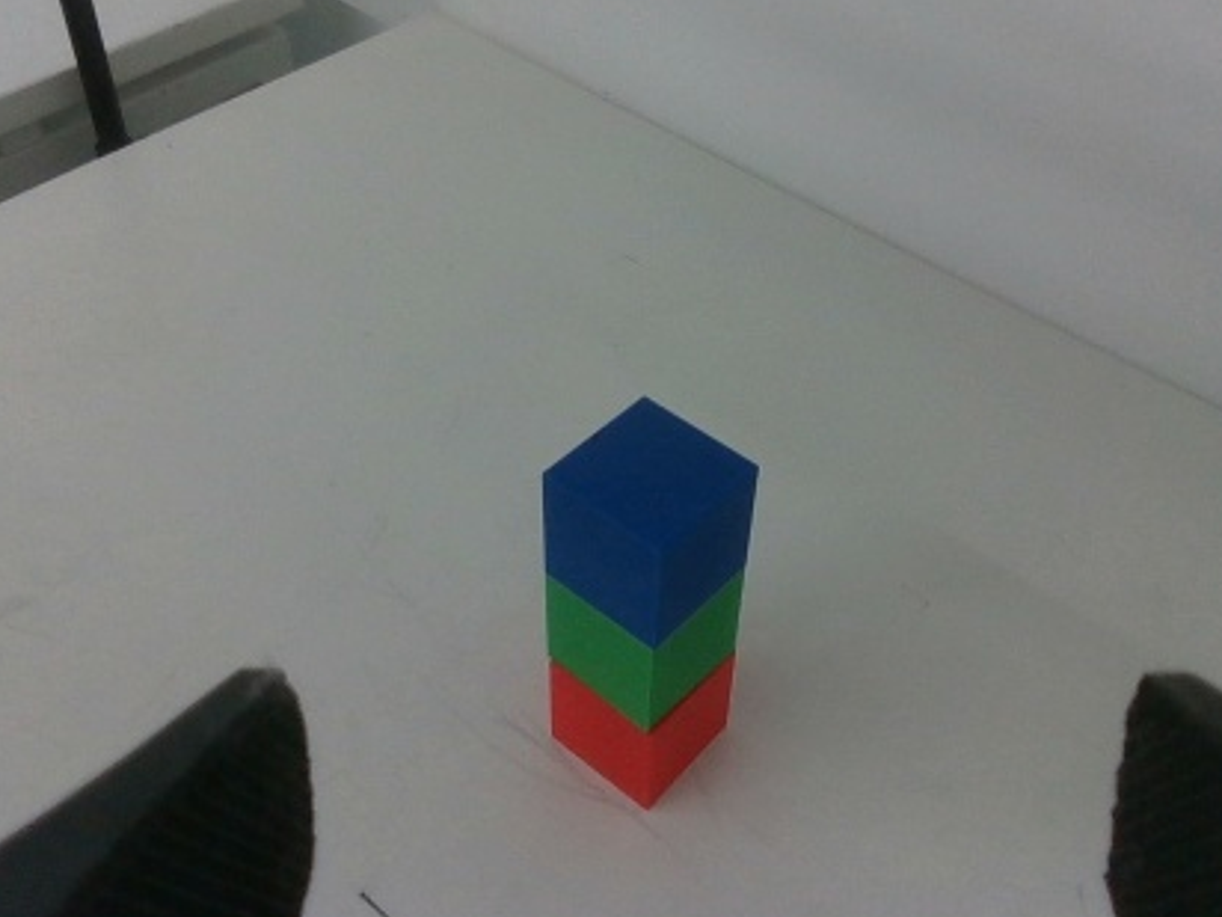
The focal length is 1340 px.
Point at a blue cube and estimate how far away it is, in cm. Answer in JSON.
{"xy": [654, 488], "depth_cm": 42.6}
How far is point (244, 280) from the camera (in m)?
0.72
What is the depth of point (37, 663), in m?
0.54
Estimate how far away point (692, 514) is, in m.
0.42
